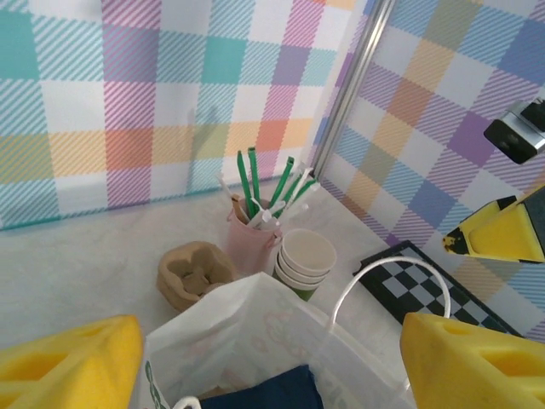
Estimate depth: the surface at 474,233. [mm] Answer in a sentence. The surface at 474,233 sits 221 mm from the camera.
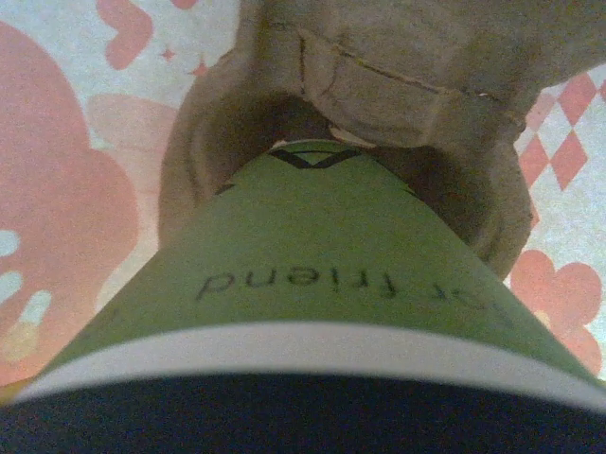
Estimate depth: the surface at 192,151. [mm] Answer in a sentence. The surface at 192,151 sits 138 mm from the camera.
